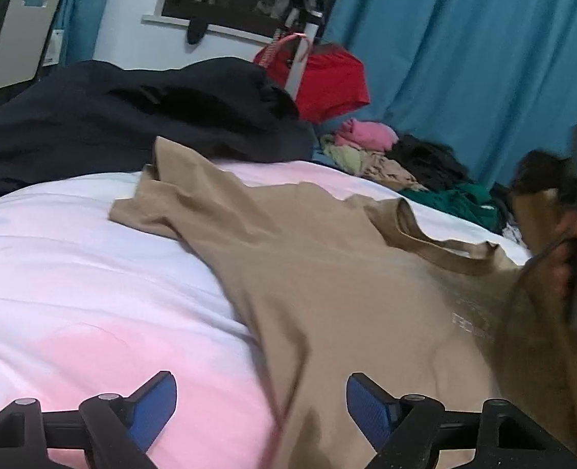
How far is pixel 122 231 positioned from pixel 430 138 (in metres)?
1.552

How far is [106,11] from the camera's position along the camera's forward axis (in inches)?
53.86

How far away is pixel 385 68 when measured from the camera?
1414 mm

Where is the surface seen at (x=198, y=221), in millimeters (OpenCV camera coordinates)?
(-81, -12, 337)

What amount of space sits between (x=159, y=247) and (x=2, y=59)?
1.040m

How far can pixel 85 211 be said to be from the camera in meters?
0.300

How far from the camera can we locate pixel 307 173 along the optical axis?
1.889ft

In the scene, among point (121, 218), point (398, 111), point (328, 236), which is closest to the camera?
point (121, 218)

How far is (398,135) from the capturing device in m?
1.529

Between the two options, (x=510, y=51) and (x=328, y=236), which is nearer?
(x=328, y=236)

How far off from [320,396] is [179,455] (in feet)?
0.276

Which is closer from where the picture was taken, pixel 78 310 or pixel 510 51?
pixel 78 310

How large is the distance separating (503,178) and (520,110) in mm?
357

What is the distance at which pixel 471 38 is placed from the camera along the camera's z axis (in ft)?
4.531

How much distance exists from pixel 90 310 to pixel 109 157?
22.7 cm

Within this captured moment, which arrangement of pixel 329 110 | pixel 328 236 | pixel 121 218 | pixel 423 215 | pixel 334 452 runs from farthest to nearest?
pixel 329 110 > pixel 423 215 > pixel 328 236 > pixel 121 218 > pixel 334 452

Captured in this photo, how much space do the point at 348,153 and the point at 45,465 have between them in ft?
4.455

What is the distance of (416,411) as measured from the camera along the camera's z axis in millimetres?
87

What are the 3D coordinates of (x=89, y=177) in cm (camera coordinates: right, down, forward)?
(-20.6, -6.5, 35.9)

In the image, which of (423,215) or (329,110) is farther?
(329,110)

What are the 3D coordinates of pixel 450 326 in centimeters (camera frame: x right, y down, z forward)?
(15.3, 8.1, 32.8)

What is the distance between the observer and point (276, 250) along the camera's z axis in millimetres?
341

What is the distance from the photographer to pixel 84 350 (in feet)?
0.619
